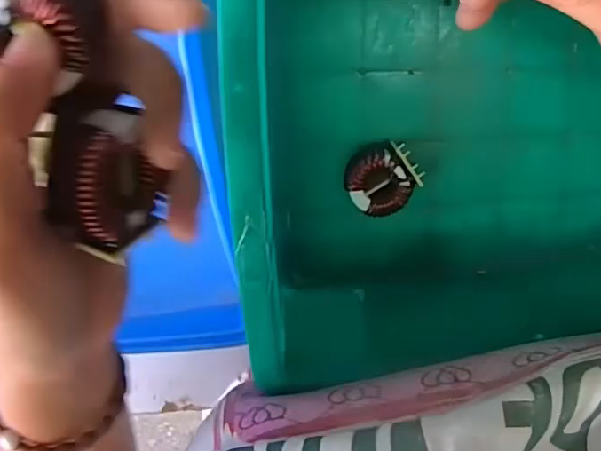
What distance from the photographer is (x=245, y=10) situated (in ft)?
0.623

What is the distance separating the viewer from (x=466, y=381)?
0.732 ft

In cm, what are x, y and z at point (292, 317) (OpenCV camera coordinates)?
(-0.6, 5.0, 29.7)

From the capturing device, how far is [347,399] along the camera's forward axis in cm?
23.1

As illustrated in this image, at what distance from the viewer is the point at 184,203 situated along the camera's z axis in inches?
6.00

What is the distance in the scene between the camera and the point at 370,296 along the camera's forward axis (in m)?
0.317

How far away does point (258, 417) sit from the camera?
0.769 feet

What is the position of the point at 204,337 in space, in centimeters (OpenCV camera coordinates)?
(-5.4, 6.1, 29.4)

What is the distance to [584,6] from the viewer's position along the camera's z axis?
0.121 meters

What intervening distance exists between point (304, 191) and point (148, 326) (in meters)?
0.116

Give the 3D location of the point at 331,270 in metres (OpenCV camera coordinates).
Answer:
(0.018, 0.026, 0.316)

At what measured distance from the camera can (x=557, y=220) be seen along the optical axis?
1.033 feet

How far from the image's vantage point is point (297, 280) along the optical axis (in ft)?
1.034
